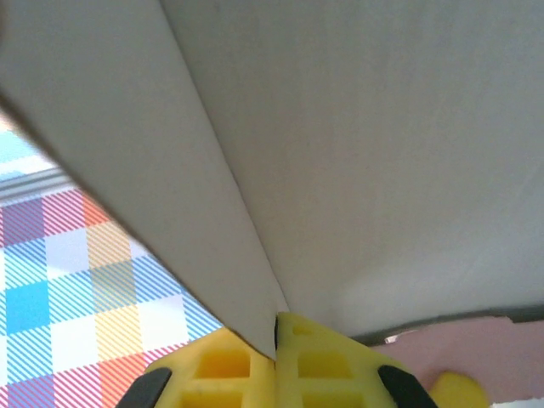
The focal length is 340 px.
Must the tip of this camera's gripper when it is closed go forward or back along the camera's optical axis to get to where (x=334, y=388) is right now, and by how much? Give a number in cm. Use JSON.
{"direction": "back", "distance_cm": 3.5}

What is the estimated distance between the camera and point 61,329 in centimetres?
63.0

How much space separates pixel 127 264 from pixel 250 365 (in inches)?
25.63

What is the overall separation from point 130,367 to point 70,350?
0.123 metres

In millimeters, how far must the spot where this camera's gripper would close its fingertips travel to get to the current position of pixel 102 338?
650

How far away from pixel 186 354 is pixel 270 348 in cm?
1.7

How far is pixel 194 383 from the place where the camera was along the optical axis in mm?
59

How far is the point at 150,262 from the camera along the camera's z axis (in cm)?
65.0

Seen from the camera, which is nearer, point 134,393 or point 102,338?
point 134,393

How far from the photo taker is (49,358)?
619 mm

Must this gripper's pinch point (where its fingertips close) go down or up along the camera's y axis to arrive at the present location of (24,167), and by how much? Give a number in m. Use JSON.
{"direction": "up", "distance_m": 0.110}

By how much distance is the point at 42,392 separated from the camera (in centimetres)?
60.5

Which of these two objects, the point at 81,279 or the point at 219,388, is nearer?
the point at 219,388

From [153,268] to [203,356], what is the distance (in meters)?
0.621

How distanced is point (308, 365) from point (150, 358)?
2.067ft

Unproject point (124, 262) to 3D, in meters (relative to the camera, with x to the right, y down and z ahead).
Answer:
(-0.282, 0.112, 0.653)

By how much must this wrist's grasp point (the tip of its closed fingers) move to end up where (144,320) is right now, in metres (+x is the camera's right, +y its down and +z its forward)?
(-0.234, 0.180, 0.530)

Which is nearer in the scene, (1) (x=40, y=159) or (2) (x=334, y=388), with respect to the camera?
(2) (x=334, y=388)

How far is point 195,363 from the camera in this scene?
66 mm

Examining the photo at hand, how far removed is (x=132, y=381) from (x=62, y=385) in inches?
5.17

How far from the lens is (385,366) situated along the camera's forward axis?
0.207 ft

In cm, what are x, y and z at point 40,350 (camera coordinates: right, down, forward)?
(-42.9, 27.4, 62.4)

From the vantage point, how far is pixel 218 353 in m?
0.071

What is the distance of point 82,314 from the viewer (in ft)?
2.080

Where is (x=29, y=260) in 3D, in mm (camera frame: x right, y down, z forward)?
(-482, 112, 668)
